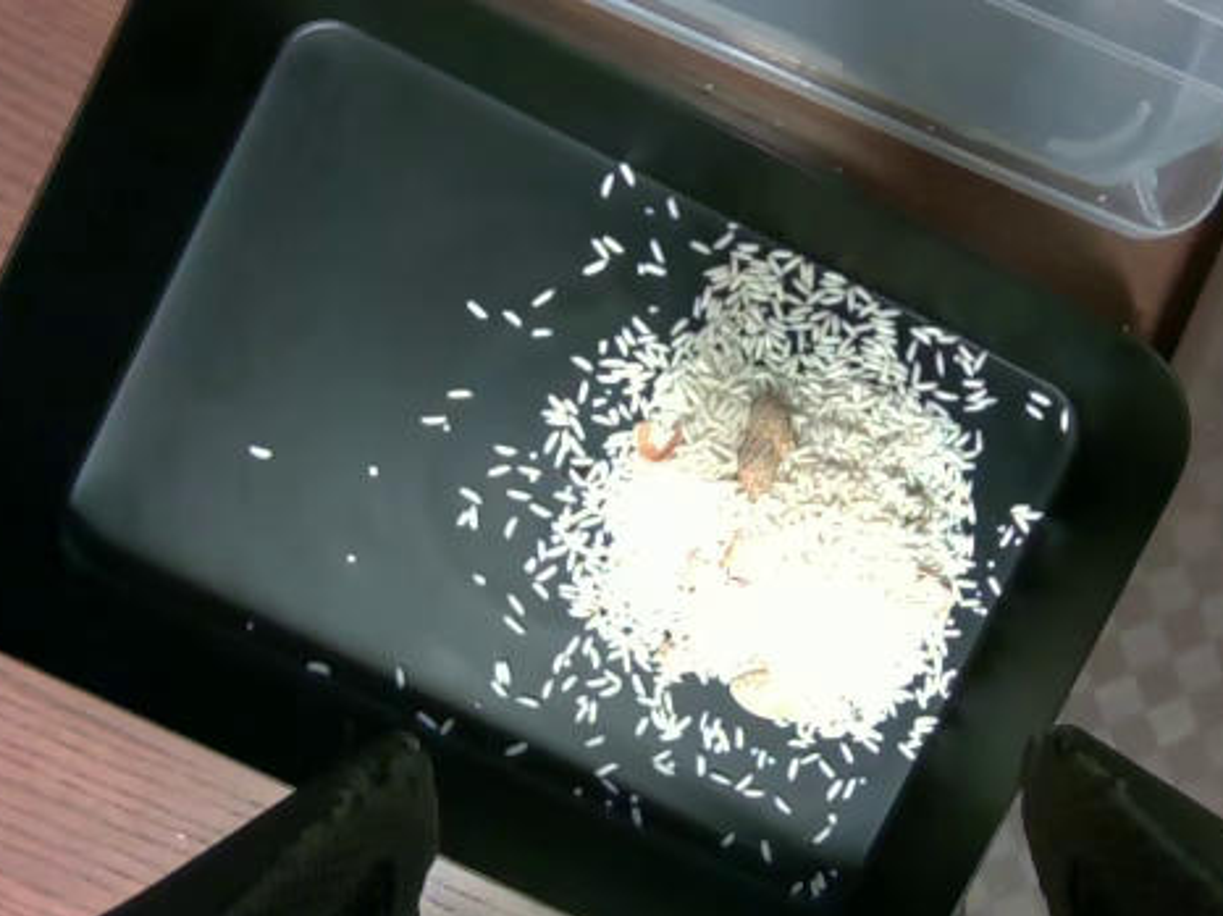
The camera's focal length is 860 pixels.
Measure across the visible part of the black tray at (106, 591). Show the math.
Real span ≈ 27.3 cm
Edges: (27, 228), (1050, 718)
Apparent span = sqrt((1050 - 27)^2 + (718 - 228)^2) = 1134 px
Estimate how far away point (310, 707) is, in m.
0.236
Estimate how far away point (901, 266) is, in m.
0.226
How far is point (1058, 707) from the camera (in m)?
0.214
